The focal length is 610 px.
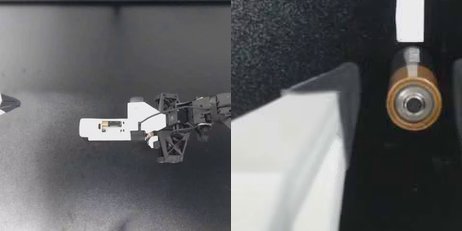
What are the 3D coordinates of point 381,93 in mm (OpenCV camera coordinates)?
(11, -7, 200)

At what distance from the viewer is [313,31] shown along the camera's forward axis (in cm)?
19.6

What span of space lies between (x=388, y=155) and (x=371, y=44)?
38 millimetres

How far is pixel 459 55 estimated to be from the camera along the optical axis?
0.636 feet

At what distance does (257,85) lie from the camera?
0.663 feet

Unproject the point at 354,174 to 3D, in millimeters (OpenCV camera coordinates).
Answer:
(3, 20, 208)

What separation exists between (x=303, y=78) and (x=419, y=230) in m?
0.066

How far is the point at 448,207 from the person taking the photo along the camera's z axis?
208 mm

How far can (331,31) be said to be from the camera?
195 mm

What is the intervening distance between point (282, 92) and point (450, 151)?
5.9 centimetres

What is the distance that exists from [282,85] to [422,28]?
0.161ft

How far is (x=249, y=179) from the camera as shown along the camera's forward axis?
0.223ft

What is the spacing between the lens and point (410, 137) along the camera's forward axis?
0.203m

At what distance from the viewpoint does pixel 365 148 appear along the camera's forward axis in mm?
205

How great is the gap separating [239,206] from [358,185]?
0.146 metres

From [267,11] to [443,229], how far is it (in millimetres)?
95

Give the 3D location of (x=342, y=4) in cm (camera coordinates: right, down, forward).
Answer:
(-0.1, -3.5, 19.3)

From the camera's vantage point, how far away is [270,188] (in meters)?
0.067
